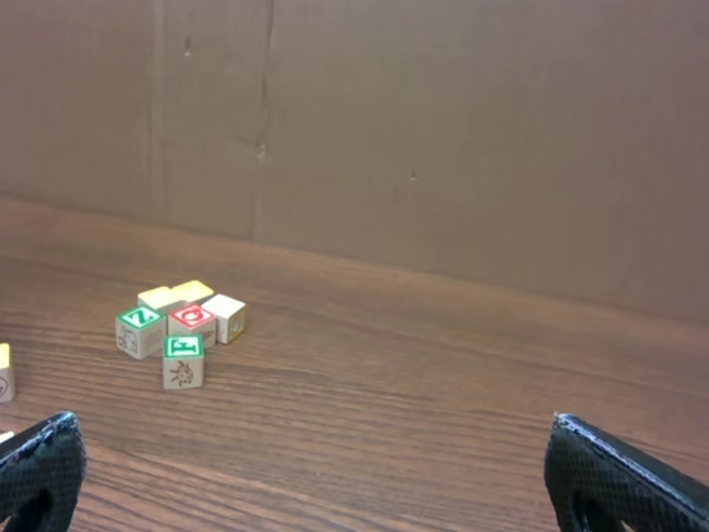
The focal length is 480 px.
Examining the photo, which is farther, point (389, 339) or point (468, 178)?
point (468, 178)

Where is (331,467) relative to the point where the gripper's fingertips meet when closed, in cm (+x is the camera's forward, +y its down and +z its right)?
(23.4, 10.4, -0.7)

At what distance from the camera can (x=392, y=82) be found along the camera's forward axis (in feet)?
1.888

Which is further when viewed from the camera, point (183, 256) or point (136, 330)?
point (183, 256)

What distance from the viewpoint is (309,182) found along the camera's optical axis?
2.061 ft

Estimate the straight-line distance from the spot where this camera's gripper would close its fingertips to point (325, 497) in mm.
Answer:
240

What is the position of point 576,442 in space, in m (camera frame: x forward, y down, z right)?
(0.088, 0.031, 0.039)

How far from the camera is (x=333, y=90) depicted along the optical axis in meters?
0.583

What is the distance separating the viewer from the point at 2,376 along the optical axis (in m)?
0.310

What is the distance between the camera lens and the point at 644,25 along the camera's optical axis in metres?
0.539

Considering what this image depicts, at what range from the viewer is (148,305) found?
1.360 ft

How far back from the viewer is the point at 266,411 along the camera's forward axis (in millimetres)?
364

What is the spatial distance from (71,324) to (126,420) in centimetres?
14.3

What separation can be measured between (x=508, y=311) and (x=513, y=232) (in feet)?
0.347

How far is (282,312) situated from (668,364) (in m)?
0.421

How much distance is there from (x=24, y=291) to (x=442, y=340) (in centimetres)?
42.9

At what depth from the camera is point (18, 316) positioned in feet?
1.353

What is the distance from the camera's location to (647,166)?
23.44 inches

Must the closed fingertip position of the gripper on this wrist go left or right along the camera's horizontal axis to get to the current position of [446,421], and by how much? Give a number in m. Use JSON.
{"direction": "right", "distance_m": 0.082}

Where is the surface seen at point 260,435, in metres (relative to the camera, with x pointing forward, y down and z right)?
(0.341, 0.122, -0.068)

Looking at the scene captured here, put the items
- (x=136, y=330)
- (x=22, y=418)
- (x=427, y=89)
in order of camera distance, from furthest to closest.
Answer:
(x=427, y=89)
(x=136, y=330)
(x=22, y=418)

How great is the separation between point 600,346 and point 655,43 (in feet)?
1.100

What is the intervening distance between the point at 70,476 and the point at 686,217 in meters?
0.706

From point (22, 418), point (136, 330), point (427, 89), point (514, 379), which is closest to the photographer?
point (22, 418)

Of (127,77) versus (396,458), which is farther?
(127,77)

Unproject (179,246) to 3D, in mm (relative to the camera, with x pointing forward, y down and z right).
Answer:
(609, -26, -229)

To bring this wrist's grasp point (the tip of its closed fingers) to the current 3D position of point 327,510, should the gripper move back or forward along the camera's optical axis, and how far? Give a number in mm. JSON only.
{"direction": "forward", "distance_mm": 203}
